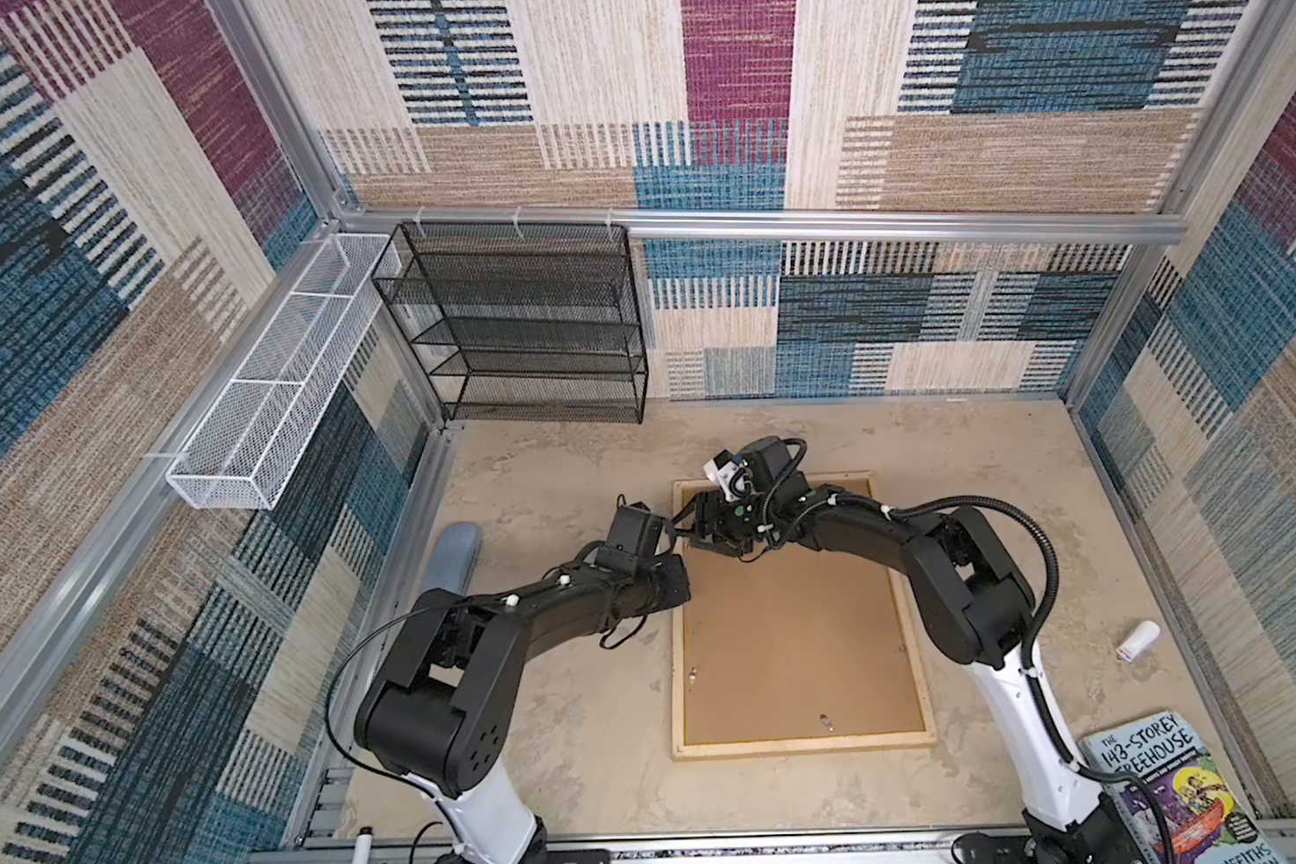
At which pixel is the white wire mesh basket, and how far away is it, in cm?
(250, 446), 72.0 cm
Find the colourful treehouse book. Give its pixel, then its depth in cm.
(1222, 854), 74.4 cm
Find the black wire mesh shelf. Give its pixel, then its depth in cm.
(508, 323), 113.0 cm
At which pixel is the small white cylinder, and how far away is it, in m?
(1145, 634), 0.909 m
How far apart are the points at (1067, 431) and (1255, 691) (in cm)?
49.9
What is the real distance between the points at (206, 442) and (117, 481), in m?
0.079
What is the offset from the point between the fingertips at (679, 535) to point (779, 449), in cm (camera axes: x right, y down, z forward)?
14.1, -12.5, -14.0
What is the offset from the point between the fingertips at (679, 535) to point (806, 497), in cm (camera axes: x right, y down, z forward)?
17.2, -6.4, -16.6
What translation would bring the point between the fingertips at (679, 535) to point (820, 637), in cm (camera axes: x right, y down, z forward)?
20.3, 13.8, -6.3
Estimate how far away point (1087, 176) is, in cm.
95.0
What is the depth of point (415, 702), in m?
0.484
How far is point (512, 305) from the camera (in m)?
1.104
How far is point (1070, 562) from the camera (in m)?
1.020
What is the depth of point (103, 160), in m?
0.607
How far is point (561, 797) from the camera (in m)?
0.815
